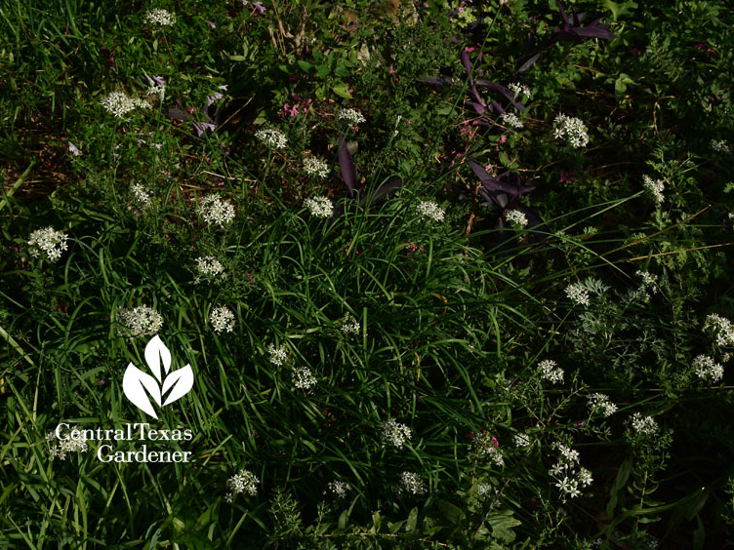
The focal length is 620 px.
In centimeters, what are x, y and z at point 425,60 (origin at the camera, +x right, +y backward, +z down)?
(32, -342, -118)

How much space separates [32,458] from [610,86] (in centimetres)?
394

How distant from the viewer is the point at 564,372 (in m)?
3.09

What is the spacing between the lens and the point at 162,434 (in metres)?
2.51

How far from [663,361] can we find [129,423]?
2333mm

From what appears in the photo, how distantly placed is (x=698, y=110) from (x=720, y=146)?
0.46 metres

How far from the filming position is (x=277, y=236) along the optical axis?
10.1 feet

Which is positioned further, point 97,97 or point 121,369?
point 97,97

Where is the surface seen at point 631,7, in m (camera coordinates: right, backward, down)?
(1.68, -3.92, -1.70)

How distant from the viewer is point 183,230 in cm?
273

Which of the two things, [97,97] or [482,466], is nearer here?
[482,466]

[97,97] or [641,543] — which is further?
[97,97]

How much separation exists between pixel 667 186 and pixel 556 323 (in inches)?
46.6

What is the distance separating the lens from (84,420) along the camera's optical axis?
2491 mm

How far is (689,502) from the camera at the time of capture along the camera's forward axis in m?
2.69

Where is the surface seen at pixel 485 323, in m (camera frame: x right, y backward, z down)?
(0.59, -3.06, 0.24)

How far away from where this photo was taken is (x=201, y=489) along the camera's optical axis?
8.22ft

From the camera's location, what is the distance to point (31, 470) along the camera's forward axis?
250 cm

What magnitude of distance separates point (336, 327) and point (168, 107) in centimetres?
161

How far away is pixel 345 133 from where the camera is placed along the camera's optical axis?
321 cm

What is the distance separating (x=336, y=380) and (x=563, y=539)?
114 centimetres
